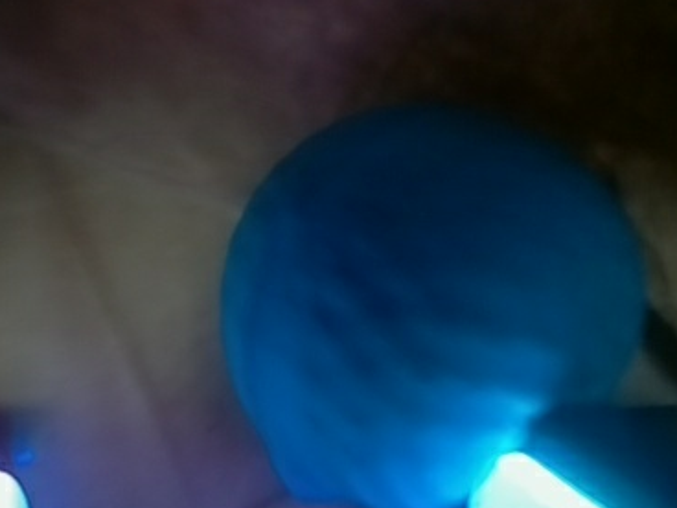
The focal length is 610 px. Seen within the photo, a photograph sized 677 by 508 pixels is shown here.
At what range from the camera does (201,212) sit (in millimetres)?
83

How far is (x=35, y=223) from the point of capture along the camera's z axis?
77 mm

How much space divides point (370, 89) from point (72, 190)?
1.70 inches

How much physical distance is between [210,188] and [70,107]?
0.072 ft

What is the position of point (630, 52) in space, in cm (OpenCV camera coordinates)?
(3.8, -2.6, 8.4)

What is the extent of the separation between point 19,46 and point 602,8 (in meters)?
0.077

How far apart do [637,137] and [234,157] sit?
5.4 cm

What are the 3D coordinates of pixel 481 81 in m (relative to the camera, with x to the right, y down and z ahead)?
(0.019, -0.023, 0.085)

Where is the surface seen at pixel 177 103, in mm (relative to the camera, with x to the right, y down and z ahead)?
(-22, -21, 81)

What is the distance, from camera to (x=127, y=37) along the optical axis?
7.8cm

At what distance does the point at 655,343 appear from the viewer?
89 mm

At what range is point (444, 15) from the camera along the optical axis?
0.082m

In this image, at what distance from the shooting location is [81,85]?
0.077m

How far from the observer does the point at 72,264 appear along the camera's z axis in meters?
0.079

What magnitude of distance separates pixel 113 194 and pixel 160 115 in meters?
0.013

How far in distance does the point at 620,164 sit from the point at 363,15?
0.131 feet

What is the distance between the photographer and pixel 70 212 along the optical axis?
0.079 meters

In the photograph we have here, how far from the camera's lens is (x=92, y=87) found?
0.078 meters
